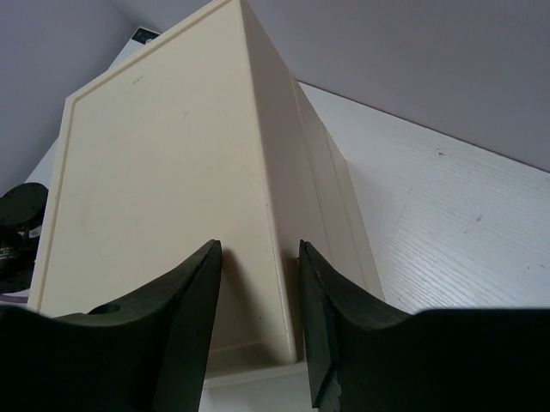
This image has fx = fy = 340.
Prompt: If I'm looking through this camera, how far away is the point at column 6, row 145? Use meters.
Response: ~0.773 meters

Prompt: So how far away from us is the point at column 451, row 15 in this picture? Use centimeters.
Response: ~23.3 centimeters

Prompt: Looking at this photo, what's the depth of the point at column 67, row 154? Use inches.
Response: ~9.4 inches

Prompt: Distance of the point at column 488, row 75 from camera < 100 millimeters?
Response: no

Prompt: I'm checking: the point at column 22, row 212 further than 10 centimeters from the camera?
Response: yes

